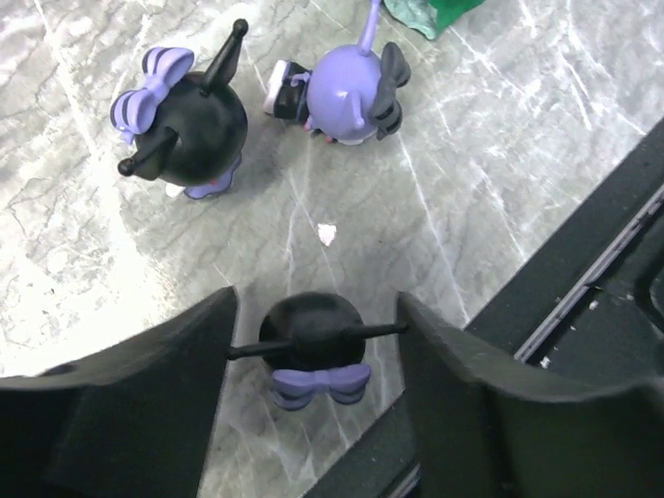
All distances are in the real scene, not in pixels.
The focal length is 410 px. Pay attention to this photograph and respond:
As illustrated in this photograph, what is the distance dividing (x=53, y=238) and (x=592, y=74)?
26.4 centimetres

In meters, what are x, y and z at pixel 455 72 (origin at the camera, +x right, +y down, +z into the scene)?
(0.061, -0.087, 0.195)

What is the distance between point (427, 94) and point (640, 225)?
0.416ft

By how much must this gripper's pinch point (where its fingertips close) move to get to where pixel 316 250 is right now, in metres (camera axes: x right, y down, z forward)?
(0.000, -0.018, 0.024)

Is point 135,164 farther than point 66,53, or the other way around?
point 66,53

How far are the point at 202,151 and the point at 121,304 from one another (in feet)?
0.248

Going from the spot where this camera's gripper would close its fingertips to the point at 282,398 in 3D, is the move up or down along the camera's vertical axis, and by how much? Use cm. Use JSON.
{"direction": "down", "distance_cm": 2.6}

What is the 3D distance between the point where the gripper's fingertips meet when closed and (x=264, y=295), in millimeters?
28

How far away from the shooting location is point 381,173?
0.599 ft

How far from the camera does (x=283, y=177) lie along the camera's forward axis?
175 millimetres

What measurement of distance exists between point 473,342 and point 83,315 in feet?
0.467

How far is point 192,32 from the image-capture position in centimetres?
17.5

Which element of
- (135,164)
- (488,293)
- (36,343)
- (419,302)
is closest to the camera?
(135,164)

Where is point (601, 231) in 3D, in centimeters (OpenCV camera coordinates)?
(13.4, -1.0, 19.9)

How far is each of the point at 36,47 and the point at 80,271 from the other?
0.094m

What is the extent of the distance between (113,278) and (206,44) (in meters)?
0.107

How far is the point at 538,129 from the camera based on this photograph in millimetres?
199

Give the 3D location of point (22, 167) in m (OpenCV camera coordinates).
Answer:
(-0.121, -0.033, 0.158)

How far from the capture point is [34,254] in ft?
0.508

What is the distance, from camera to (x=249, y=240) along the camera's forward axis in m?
0.169

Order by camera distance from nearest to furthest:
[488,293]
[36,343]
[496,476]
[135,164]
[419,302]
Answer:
[496,476] < [135,164] < [419,302] < [36,343] < [488,293]

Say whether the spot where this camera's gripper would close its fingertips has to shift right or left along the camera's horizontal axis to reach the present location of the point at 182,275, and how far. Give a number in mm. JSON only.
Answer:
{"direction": "left", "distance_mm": 54}

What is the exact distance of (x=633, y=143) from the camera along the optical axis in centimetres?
20.8

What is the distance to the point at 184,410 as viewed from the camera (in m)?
0.101

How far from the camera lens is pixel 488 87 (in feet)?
0.646

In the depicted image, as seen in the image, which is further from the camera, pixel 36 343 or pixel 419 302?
pixel 36 343
